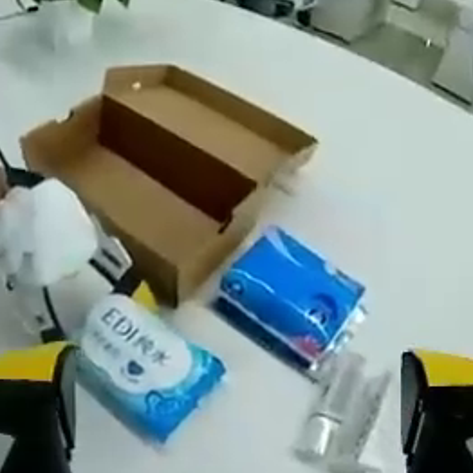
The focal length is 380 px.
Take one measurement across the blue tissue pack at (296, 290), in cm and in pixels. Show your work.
Actual span ≈ 11.7 cm
Endpoints: (260, 344), (320, 256)
Span in the image = √((320 - 260)² + (344 - 256)²) = 107 px
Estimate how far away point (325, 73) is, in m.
0.877
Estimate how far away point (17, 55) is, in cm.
80.5
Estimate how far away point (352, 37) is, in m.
2.962
